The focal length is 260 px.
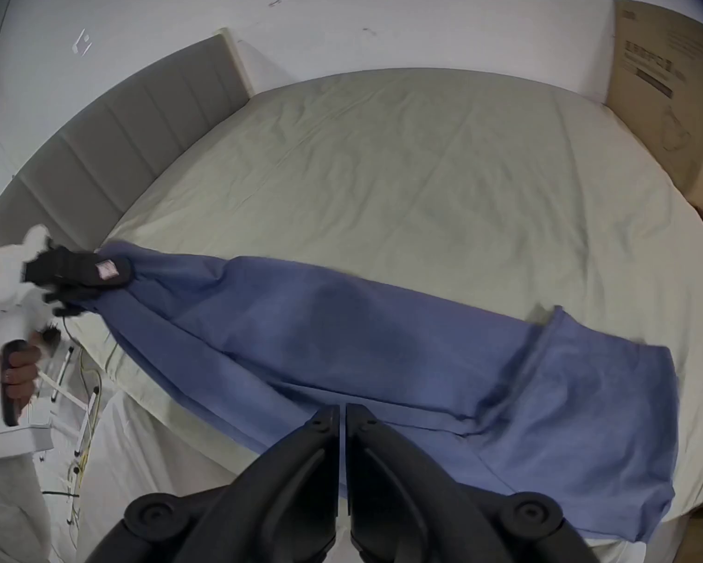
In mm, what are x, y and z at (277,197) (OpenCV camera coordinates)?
(-116, -133, 391)

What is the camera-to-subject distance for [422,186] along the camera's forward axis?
34.0 centimetres

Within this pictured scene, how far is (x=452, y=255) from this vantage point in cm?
26.9

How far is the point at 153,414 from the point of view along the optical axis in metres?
0.229

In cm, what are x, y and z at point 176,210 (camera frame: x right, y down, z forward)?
(-36.8, -15.8, 46.7)

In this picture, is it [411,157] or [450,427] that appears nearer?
[450,427]

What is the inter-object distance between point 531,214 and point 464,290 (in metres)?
0.155

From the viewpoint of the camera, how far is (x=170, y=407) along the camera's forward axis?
0.229 metres

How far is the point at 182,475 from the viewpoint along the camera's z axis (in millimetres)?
198

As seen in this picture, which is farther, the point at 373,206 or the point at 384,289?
the point at 373,206

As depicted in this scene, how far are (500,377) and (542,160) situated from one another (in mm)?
376

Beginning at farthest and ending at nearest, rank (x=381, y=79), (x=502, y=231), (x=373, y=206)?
(x=381, y=79) → (x=373, y=206) → (x=502, y=231)

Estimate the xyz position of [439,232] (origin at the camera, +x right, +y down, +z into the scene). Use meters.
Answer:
(0.101, -0.056, 0.290)

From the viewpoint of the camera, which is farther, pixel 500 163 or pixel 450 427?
pixel 500 163

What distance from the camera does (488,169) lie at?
34.1 centimetres

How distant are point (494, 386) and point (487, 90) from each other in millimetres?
760

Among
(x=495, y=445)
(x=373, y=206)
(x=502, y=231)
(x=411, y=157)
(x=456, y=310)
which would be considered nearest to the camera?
(x=495, y=445)

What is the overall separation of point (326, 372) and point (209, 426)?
138mm

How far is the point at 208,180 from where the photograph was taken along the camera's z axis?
0.503m

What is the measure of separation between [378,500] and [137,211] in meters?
0.813

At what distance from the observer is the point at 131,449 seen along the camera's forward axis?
0.216 metres

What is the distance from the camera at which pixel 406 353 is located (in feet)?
0.705

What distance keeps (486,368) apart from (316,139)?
49.5 cm
